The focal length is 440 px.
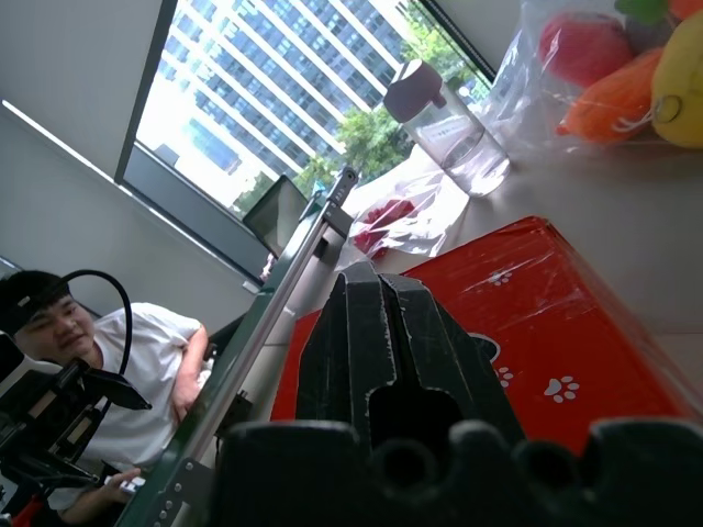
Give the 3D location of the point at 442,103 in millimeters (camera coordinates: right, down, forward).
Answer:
(98, -165, 446)

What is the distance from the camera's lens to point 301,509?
0.157ft

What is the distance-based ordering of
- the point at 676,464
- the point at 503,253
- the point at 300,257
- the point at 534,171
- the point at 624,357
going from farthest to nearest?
the point at 300,257
the point at 534,171
the point at 503,253
the point at 624,357
the point at 676,464

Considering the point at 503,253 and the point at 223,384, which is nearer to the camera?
the point at 503,253

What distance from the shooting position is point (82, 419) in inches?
11.79

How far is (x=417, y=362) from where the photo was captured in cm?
6.6

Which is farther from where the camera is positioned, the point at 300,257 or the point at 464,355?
the point at 300,257

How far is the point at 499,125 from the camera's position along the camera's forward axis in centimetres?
50.4

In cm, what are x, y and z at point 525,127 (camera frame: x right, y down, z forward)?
(18.9, -14.4, 45.8)

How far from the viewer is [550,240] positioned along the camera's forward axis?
20.9 centimetres

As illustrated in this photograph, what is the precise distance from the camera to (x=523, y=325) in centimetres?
18.7

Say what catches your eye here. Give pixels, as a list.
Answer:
- white shirt [131,373]

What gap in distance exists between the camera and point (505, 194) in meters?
0.46

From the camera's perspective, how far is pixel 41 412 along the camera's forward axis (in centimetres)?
28.4

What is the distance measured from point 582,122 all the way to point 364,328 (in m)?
0.38

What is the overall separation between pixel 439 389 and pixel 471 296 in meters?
0.16

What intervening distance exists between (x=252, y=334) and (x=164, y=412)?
62.8cm

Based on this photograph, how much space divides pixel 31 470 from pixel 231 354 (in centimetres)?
33.9
